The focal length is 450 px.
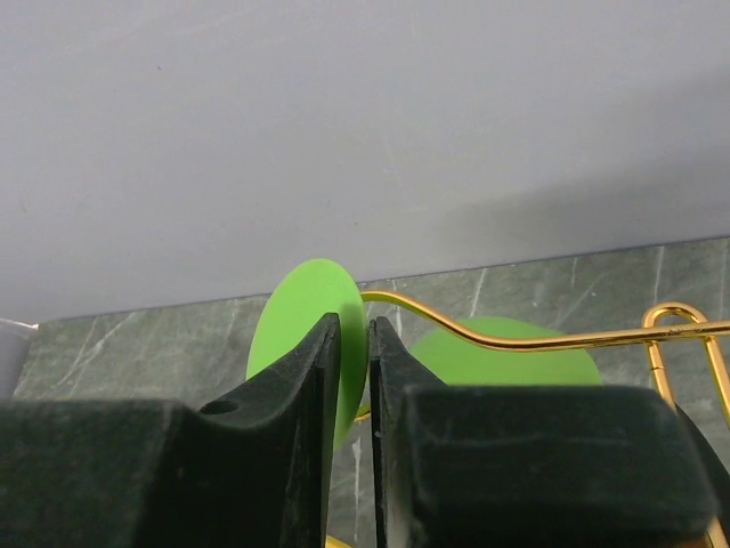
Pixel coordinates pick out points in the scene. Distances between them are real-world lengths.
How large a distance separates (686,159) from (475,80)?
0.162 meters

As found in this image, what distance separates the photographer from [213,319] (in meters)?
0.521

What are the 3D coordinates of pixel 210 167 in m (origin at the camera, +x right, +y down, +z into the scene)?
(-0.114, -0.072, 0.311)

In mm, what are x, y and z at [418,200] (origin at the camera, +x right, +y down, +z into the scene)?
(34, -54, 342)

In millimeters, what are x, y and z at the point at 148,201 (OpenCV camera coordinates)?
(-177, -54, 351)

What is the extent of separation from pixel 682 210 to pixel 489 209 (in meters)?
0.147

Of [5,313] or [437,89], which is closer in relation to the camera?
[437,89]

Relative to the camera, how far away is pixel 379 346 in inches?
4.45

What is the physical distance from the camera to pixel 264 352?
0.576ft

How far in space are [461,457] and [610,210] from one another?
36.2 cm

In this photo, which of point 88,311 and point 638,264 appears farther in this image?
point 88,311

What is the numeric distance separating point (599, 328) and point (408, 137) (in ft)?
0.755

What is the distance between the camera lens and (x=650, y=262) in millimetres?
379

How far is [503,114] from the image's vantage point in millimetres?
260

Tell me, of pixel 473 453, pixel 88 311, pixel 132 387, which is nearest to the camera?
pixel 473 453

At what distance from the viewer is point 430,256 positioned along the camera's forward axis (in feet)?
1.379

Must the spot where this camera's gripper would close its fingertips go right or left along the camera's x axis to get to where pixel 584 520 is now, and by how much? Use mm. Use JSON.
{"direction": "right", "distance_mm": 17}

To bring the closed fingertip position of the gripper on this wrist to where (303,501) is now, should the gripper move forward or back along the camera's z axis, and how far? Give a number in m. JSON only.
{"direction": "back", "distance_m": 0.082}

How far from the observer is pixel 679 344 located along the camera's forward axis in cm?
34.6

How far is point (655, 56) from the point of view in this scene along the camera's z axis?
221 millimetres

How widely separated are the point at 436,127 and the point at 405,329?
0.216 m

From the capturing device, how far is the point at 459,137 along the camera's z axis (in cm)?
28.0

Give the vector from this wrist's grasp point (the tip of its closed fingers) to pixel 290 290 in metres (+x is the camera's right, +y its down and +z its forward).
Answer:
(-0.030, -0.009, 0.027)

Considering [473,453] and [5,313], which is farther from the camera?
[5,313]

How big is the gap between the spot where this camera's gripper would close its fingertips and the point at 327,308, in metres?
0.016

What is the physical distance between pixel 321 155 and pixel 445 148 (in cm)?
8.2

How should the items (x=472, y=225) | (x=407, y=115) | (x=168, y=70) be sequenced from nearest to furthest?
1. (x=168, y=70)
2. (x=407, y=115)
3. (x=472, y=225)
